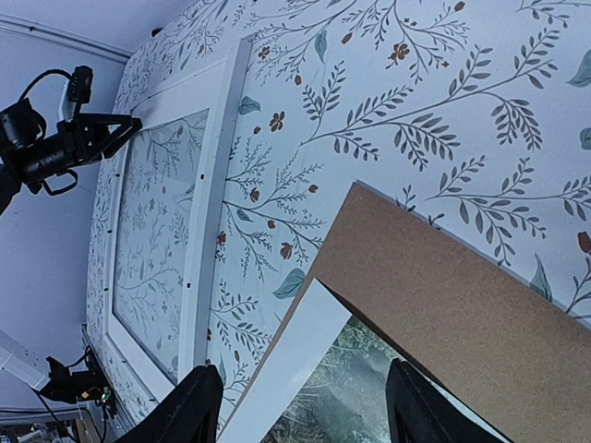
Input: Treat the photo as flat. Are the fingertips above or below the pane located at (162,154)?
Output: Below.
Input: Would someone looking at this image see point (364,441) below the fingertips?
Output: Yes.
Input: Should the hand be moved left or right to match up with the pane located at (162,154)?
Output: Left.
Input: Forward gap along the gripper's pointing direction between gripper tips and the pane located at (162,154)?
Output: 31.8 centimeters.
